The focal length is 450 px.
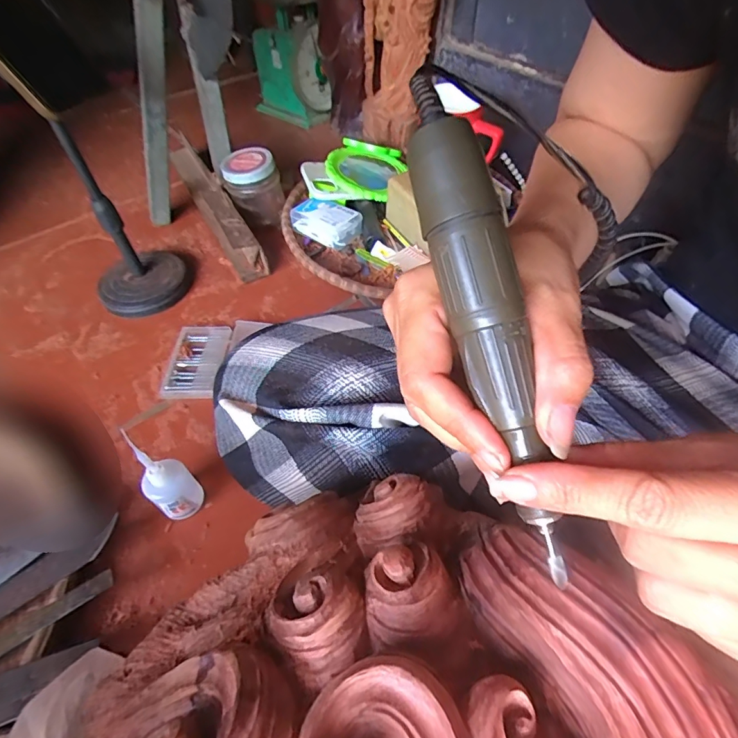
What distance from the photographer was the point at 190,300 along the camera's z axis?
1.839ft

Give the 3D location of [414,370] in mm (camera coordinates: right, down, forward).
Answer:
(17, 1, 163)

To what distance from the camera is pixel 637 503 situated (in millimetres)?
134

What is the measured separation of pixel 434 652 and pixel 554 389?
0.338 ft

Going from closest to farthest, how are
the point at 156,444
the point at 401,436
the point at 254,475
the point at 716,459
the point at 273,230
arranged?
the point at 716,459, the point at 401,436, the point at 254,475, the point at 156,444, the point at 273,230

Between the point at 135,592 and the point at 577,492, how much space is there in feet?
1.193

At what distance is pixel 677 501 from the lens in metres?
0.129

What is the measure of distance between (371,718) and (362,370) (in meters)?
0.182

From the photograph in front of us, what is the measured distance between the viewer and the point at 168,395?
1.546ft

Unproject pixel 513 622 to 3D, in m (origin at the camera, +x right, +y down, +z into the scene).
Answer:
(0.052, 0.091, 0.162)

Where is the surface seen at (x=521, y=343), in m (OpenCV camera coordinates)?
(0.052, -0.009, 0.154)

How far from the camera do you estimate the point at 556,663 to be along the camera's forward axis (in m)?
0.151

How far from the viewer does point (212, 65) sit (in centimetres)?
51.3

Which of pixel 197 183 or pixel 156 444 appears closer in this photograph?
pixel 156 444

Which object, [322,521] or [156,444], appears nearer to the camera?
[322,521]

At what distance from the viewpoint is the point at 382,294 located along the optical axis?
1.780 feet

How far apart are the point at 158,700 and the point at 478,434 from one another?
0.146 meters

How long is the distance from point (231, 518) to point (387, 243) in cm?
39.2

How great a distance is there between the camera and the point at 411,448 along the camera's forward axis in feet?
0.888

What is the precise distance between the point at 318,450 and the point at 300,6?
77.3 centimetres

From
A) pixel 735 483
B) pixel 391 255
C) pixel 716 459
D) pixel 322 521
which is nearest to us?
pixel 735 483

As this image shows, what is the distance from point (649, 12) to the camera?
21.9 centimetres

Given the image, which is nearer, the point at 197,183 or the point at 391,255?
the point at 391,255
